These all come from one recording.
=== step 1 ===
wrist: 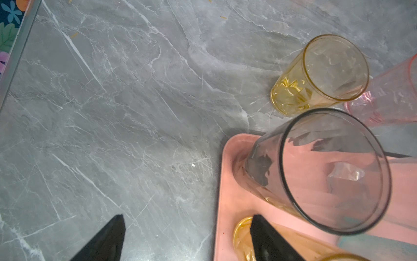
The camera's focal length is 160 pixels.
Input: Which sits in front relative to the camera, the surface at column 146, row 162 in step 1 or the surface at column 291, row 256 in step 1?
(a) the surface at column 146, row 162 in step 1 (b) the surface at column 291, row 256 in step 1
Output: (b) the surface at column 291, row 256 in step 1
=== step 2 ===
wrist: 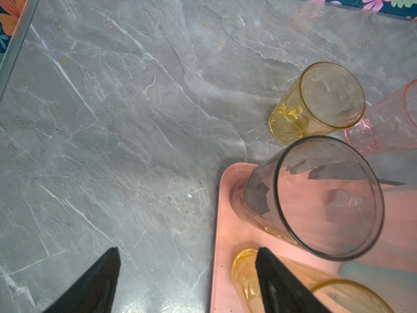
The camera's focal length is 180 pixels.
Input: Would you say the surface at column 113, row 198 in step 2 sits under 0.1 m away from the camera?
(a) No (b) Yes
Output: (a) No
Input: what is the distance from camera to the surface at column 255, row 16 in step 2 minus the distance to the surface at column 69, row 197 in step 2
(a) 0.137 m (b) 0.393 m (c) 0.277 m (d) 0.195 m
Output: (a) 0.137 m
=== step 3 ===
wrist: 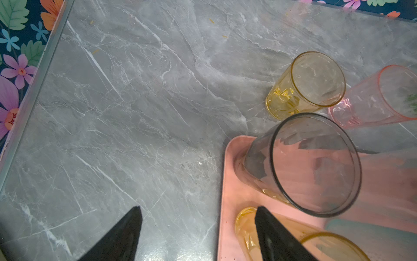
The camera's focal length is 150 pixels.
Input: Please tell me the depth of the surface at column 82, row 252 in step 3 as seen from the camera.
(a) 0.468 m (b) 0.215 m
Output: (b) 0.215 m
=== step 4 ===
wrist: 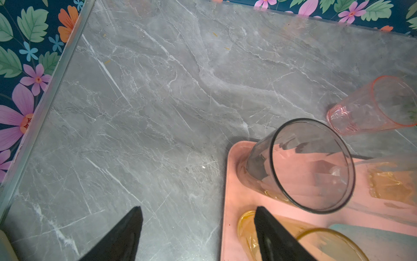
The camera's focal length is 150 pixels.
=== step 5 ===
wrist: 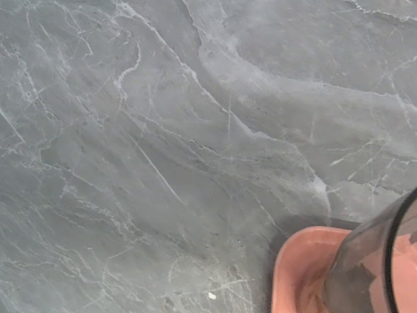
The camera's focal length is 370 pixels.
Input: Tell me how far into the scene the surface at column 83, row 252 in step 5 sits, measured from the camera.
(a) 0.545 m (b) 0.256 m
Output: (b) 0.256 m
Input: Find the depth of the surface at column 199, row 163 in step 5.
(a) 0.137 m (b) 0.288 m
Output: (b) 0.288 m
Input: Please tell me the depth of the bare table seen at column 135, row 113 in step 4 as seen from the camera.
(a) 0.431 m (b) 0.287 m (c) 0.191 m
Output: (b) 0.287 m
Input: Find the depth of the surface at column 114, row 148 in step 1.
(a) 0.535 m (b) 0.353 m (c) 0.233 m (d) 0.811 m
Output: (c) 0.233 m
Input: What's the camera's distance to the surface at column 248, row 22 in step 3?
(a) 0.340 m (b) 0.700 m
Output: (a) 0.340 m
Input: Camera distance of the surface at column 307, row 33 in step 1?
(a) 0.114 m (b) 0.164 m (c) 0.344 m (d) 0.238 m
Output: (c) 0.344 m
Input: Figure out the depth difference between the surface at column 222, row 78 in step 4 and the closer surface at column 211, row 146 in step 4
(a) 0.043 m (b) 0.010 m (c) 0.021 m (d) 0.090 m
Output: (a) 0.043 m
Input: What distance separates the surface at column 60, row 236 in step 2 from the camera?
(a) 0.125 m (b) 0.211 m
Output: (b) 0.211 m
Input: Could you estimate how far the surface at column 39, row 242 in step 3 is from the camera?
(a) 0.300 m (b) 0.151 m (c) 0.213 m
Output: (c) 0.213 m
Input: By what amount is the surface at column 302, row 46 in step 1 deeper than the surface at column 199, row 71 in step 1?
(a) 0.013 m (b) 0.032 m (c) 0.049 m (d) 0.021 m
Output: (c) 0.049 m
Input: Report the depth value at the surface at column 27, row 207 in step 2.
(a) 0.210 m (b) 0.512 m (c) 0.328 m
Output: (a) 0.210 m
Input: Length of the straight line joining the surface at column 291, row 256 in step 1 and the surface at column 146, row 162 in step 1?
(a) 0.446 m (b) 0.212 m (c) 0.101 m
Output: (b) 0.212 m
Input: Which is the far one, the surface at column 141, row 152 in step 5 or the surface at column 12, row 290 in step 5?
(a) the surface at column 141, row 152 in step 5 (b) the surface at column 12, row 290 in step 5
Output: (a) the surface at column 141, row 152 in step 5
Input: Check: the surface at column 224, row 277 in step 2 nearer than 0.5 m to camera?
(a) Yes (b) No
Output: (a) Yes
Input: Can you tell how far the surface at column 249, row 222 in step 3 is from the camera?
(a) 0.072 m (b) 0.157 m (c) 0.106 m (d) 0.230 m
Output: (d) 0.230 m
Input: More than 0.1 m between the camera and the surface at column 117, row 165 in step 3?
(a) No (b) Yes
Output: (b) Yes
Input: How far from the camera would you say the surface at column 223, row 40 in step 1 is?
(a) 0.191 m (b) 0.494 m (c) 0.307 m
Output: (c) 0.307 m
